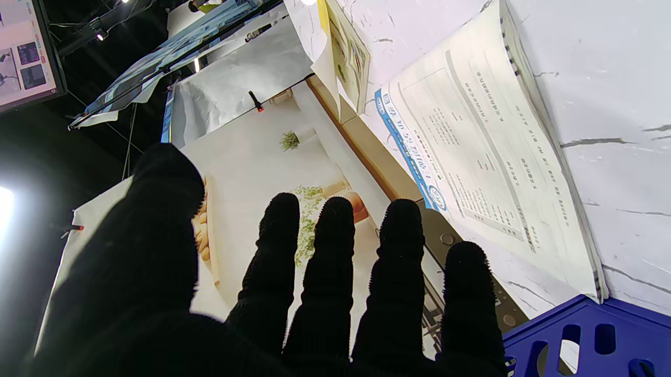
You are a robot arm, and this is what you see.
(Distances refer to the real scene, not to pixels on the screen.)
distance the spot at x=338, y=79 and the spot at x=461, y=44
roughly 43.2 centimetres
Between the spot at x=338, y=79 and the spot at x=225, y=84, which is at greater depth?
Farther: the spot at x=225, y=84
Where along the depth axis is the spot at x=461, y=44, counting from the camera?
Looks like 19.4 centimetres.
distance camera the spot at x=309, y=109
The camera is 106.1 centimetres from the spot at x=309, y=109.
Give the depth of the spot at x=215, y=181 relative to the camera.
Somewhere near 102.5 centimetres.
